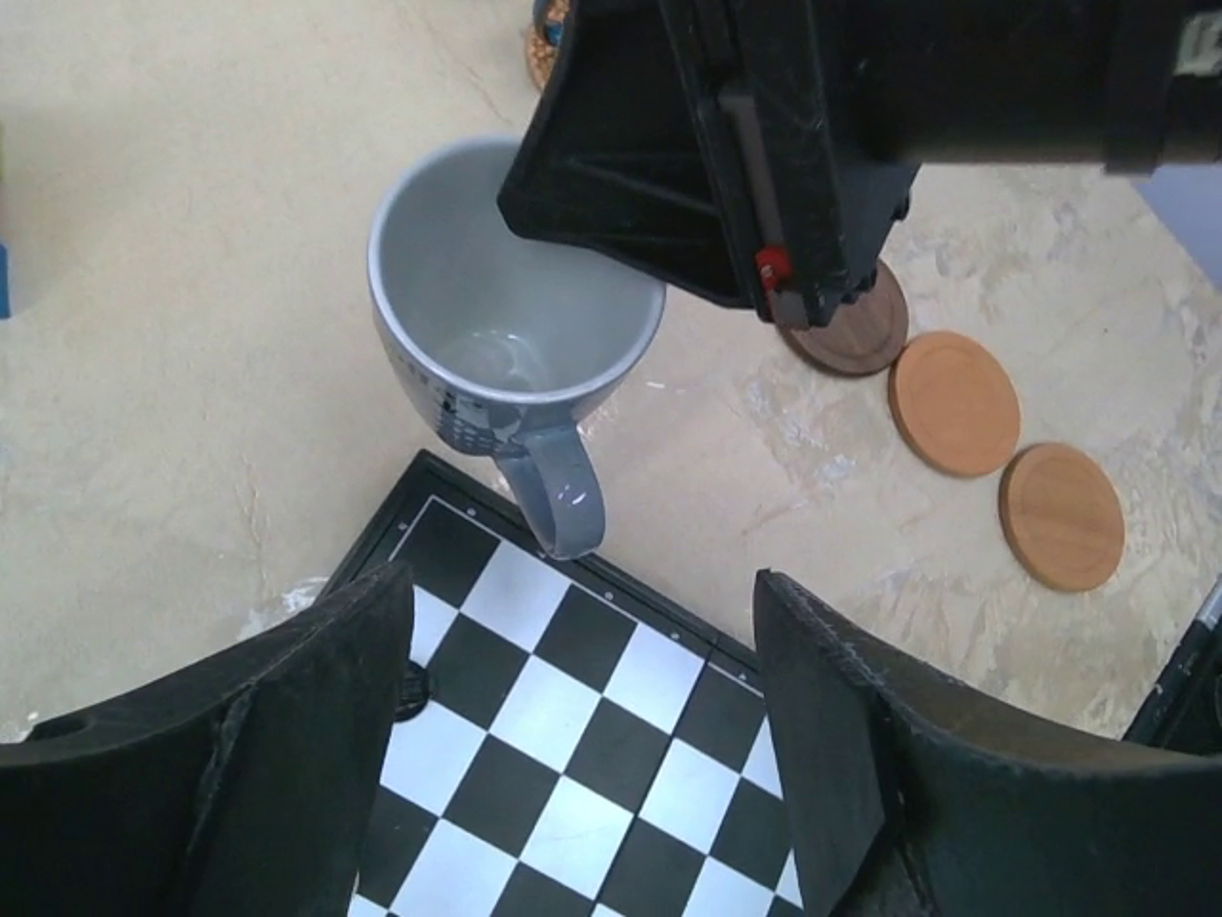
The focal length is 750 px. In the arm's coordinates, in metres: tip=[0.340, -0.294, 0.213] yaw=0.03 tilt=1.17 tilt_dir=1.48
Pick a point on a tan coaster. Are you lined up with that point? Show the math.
Tan coaster: at (1062, 516)
Going straight down, the gripper lands at: (486, 649)
Offset right in the image ≈ 0.339 m
Offset up in the image ≈ 0.083 m
Image right, in the arm's axes = (cos(yaw), sin(yaw)) = (cos(0.03), sin(0.03)) = (1.000, 0.030)
Image up, in the arm's axes = (-sin(yaw), cos(yaw)) = (-0.030, 1.000)
Move = offset right * image right + offset up * image up = 0.339 * (1.000, 0.030) + 0.083 * (-0.030, 1.000) = (0.337, 0.093) m
New position = tip + move = (0.340, -0.294) + (0.337, 0.093) = (0.677, -0.201) m
Distance to move = sqrt(0.337^2 + 0.093^2) = 0.350 m
Lined up (within 0.02 m)? 0.350 >= 0.02, so no
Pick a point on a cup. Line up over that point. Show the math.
Cup: at (510, 335)
Going straight down, the gripper lands at: (486, 649)
Offset right in the image ≈ -0.009 m (measured in the arm's xy plane; from this camera angle, the point appears right of the landing spot)
Offset up in the image ≈ 0.085 m
Image right, in the arm's axes = (cos(yaw), sin(yaw)) = (cos(0.03), sin(0.03)) = (1.000, 0.030)
Image up, in the arm's axes = (-sin(yaw), cos(yaw)) = (-0.030, 1.000)
Move = offset right * image right + offset up * image up = -0.009 * (1.000, 0.030) + 0.085 * (-0.030, 1.000) = (-0.012, 0.085) m
New position = tip + move = (0.340, -0.294) + (-0.012, 0.085) = (0.328, -0.209) m
Distance to move = sqrt((-0.012)^2 + 0.085^2) = 0.086 m
Lined up before the move (within 0.02 m)? 0.086 >= 0.02, so no
